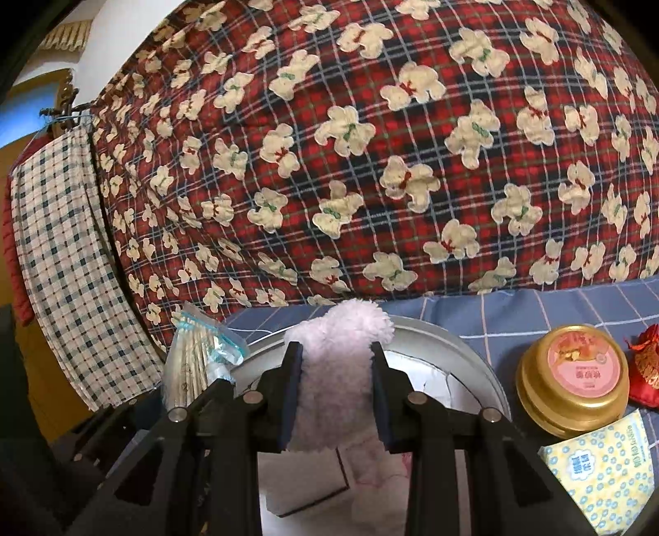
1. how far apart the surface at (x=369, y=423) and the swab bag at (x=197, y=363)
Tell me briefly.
Somewhere around 0.115 meters.
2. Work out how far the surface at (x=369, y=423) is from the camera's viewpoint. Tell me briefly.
Roughly 0.105 meters from the viewpoint.
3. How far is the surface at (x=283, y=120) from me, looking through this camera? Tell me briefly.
Depth: 0.287 meters.
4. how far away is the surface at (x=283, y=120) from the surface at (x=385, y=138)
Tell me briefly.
Just about 0.141 meters.
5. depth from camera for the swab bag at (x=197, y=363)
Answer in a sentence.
I'd estimate 0.146 meters.
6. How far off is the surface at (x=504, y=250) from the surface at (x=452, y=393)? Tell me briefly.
Looks like 0.209 meters.
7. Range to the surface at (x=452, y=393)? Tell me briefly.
Roughly 0.193 meters from the viewpoint.
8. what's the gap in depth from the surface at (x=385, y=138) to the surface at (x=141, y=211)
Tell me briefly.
About 0.275 meters.
